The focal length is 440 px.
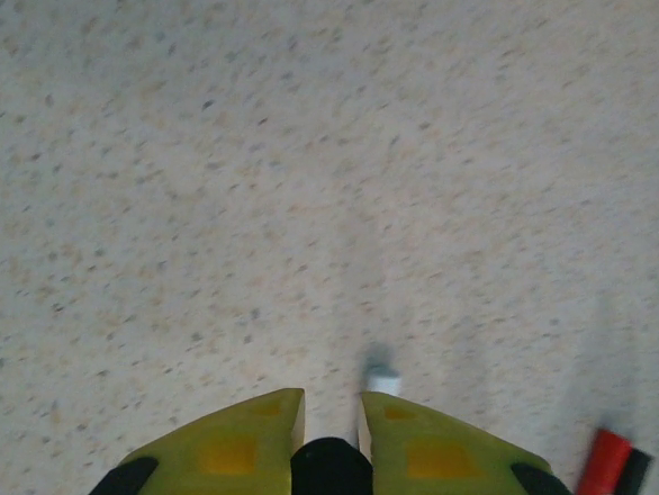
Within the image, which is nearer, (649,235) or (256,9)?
(256,9)

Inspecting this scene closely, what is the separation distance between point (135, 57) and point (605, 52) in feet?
0.80

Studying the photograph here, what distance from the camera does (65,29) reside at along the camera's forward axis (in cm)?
16.5

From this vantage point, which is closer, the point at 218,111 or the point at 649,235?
the point at 218,111

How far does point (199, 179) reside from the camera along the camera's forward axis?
0.18 metres

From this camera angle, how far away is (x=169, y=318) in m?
0.18

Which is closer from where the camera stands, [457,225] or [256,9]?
[256,9]

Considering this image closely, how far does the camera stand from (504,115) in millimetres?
228

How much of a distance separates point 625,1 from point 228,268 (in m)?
0.26

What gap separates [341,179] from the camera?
7.98 inches

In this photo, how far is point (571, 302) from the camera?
25.0 centimetres

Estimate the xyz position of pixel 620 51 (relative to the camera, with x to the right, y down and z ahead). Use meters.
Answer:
(0.165, -0.111, 0.249)

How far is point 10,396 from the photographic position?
0.17 metres

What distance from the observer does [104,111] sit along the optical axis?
6.72 inches

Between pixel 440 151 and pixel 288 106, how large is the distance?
7.8cm

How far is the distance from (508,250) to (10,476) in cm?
24.8

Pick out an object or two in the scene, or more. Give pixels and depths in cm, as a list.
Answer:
- black pen cap [333,482]: 7.1 cm
- red cap [610,466]: 25.1 cm
- small white cap [381,378]: 20.4 cm

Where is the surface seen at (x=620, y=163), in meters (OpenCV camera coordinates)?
(0.169, -0.049, 0.254)
